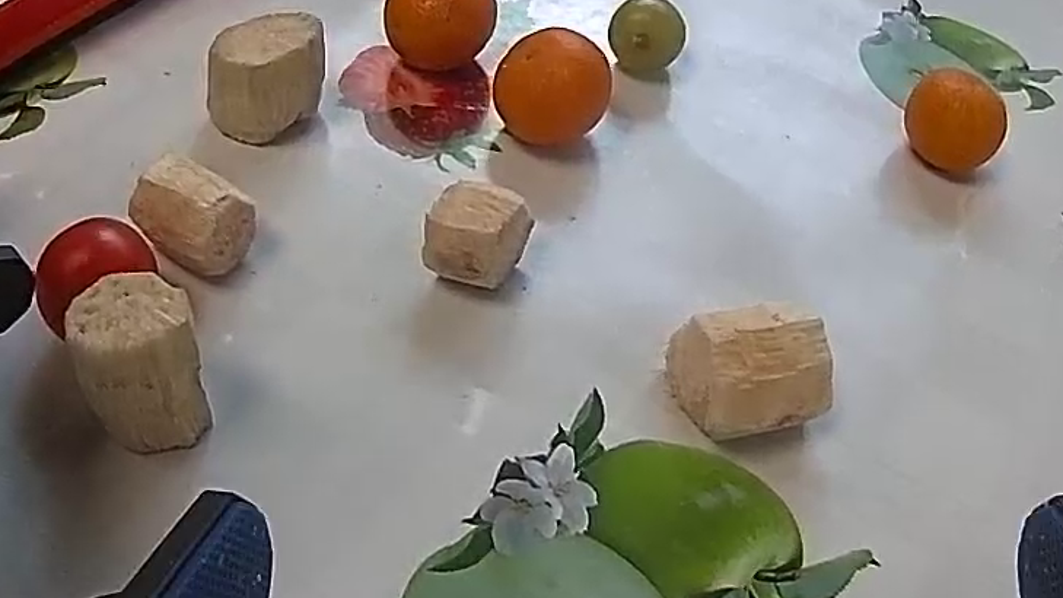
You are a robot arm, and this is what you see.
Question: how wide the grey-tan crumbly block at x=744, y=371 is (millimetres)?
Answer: 37 mm.

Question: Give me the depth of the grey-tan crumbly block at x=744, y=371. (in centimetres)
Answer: 18.5 cm.

